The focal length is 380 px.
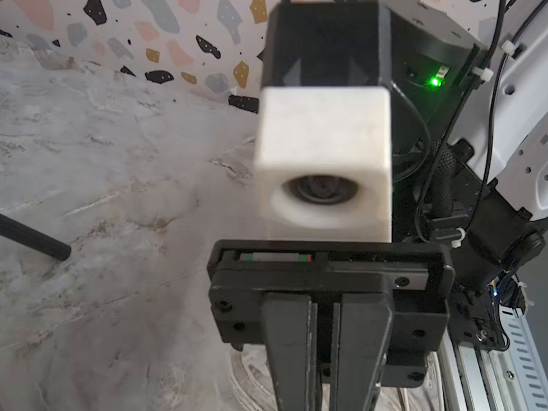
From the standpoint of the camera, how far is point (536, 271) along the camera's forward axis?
1.761 ft

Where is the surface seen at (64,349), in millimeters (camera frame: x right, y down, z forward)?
(-177, 117, 332)

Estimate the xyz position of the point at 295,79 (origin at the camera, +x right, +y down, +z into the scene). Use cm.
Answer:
(0.6, -2.7, 9.3)

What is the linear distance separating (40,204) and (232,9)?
0.40 m

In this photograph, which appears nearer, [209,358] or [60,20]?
[209,358]

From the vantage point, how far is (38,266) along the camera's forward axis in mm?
384

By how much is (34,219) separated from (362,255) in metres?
0.39

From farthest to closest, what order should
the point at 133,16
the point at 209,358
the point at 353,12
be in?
the point at 133,16
the point at 209,358
the point at 353,12

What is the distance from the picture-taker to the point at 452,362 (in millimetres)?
388

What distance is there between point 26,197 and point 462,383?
51.4 cm

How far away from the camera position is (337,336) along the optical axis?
0.13m

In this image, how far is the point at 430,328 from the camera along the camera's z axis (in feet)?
0.49

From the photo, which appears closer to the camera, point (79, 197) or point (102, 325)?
point (102, 325)

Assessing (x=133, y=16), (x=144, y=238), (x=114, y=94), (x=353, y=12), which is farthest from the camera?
(x=133, y=16)

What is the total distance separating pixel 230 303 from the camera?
5.99 inches

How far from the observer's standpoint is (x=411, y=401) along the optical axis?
35.2cm

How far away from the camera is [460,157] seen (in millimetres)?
243

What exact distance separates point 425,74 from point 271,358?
137 millimetres

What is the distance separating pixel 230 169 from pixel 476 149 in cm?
36.2

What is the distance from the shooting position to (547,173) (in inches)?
13.34

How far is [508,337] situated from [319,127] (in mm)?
457

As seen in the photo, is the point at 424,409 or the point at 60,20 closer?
the point at 424,409

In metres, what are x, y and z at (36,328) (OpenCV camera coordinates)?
(-0.203, 0.103, 0.340)
